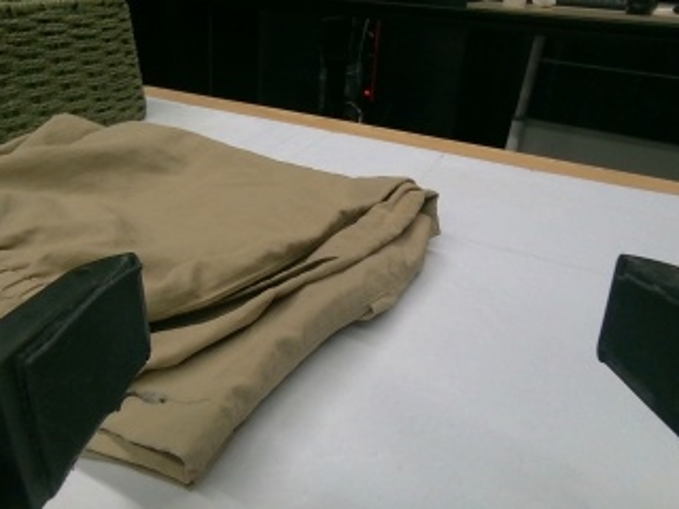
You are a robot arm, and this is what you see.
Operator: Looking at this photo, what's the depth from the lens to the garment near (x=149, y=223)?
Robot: around 10.6 inches
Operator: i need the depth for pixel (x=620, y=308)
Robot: around 3.3 inches
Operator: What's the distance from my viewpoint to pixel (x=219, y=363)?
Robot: around 7.1 inches
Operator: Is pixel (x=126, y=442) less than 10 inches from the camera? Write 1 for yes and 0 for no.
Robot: 1
